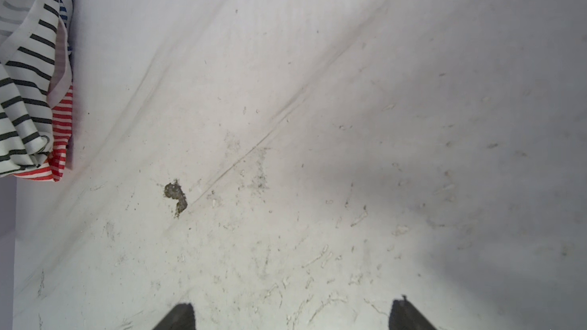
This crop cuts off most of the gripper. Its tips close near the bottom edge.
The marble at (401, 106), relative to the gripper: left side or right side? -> Right
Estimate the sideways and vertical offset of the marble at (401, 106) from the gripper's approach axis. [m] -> Right by 0.049 meters / up by 0.057 meters
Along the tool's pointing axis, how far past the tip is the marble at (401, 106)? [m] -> Approx. 0.057 meters
